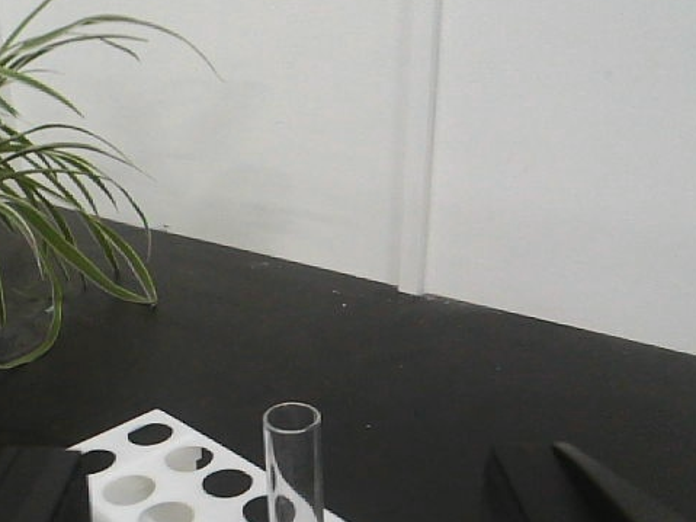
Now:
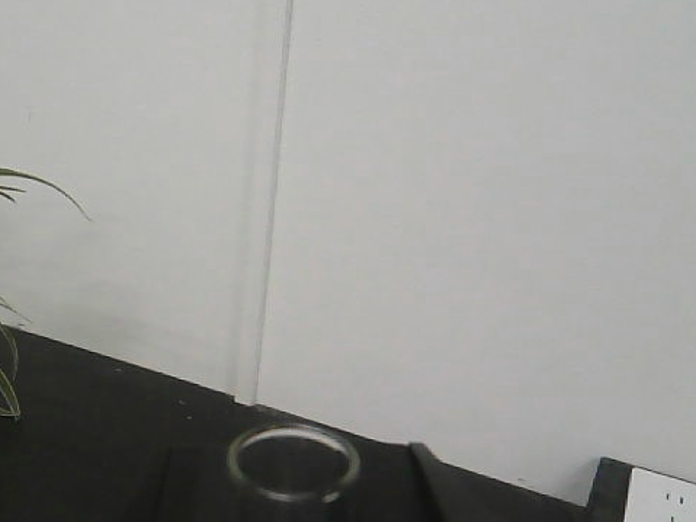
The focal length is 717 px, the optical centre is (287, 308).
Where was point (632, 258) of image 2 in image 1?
out of view
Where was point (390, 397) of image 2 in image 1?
[602, 271]
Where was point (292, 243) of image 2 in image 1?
[466, 80]
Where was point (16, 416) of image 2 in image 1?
[153, 303]
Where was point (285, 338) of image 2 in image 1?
[459, 206]
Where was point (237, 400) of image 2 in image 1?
[401, 289]
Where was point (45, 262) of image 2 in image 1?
[186, 151]
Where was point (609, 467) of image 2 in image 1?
out of view
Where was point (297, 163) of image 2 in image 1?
out of view
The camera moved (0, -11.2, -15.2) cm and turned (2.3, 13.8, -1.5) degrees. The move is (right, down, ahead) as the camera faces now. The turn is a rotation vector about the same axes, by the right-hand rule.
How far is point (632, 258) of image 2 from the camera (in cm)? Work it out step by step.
Same point in image 1: out of view, so can't triangulate
Depth by eye ≈ 73.3 cm
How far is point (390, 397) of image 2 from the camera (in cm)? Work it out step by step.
Same point in image 1: (602, 271)
Lens distortion: small
Corrected for the turn = (602, 271) rotated by (-2.3, -13.8, 1.5) degrees = (413, 307)
Shift in y = 307 − 397 = -90 px
Pixels from centre = 307 − 308 = -1 px
Depth = (focal length × move down − pixels from centre × move ahead) / shift = (717 × (-11.2) − (-1) × (-15.2)) / (-90) = (-8030.4 − 15.2) / (-90) = -8045.6 / (-90) = 89.4 cm
